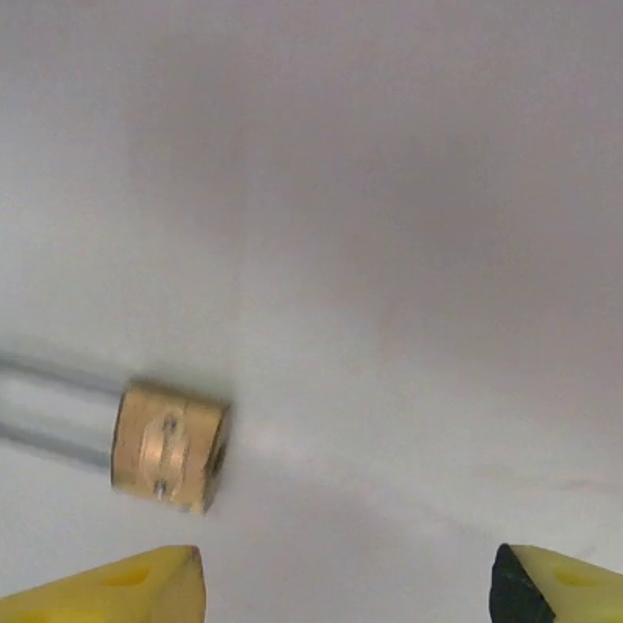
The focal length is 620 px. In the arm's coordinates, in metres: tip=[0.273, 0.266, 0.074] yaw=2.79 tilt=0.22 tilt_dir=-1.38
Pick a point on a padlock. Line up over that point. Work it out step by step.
Padlock: pixel (169, 441)
Where the gripper would land: (379, 422)
Error right in the picture ≈ -0.051 m
Error up in the picture ≈ -0.003 m
Picture right, in the arm's axes = (cos(yaw), sin(yaw)) = (cos(2.79), sin(2.79)) = (-0.939, 0.344)
Picture up, in the arm's axes = (-sin(yaw), cos(yaw)) = (-0.344, -0.939)
Move = error right × picture right + error up × picture up = -0.051 × (-0.939, 0.344) + (-0.003) × (-0.344, -0.939) = (0.049, -0.015) m
Target = tip + move = (0.273, 0.266) + (0.049, -0.015) = (0.322, 0.251) m
Length of the move = √(0.049² + (-0.015)²) = 0.051 m
Lined up before the move (within 0.02 m)? 0.051 ≥ 0.02, so no
